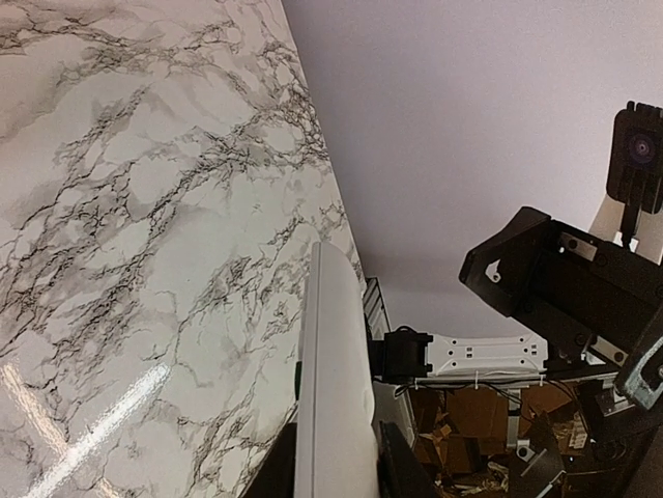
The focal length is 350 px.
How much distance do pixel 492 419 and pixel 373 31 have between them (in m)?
2.678

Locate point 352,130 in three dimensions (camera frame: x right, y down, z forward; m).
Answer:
(0.028, -0.238, 0.635)

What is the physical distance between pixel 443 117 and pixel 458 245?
245mm

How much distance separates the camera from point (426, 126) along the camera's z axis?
0.586 metres

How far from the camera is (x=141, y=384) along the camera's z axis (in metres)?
0.255

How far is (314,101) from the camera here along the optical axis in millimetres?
633

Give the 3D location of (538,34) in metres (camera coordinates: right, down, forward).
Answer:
(0.340, -0.375, 0.445)

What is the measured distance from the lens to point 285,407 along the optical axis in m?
0.433

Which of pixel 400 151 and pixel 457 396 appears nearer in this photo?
pixel 400 151

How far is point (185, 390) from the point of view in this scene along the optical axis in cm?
29.7

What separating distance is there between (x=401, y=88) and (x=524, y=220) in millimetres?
489

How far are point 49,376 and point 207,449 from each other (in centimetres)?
18.1

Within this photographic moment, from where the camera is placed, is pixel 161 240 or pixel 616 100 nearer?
pixel 161 240

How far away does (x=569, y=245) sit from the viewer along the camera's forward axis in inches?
7.05

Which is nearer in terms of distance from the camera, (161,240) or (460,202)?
(161,240)

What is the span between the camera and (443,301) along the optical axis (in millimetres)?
717

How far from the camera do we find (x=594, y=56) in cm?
42.0
